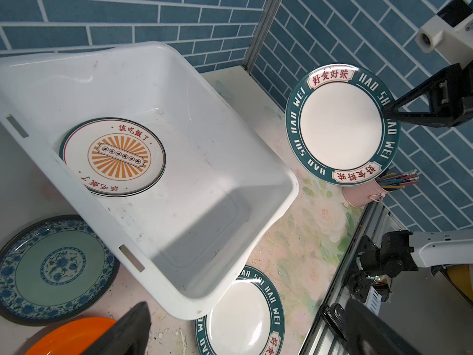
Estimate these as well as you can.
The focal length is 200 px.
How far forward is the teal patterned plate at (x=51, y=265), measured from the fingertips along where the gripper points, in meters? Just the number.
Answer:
0.172
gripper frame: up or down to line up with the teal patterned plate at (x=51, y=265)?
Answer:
down
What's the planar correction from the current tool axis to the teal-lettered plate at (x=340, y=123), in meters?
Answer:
0.145 right and 0.042 up
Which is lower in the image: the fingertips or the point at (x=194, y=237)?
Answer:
the fingertips
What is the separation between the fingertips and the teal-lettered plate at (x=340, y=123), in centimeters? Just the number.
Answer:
29.1
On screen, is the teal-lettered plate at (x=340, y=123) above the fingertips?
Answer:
yes
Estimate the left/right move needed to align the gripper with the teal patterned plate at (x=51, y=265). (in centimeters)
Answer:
29.8 left
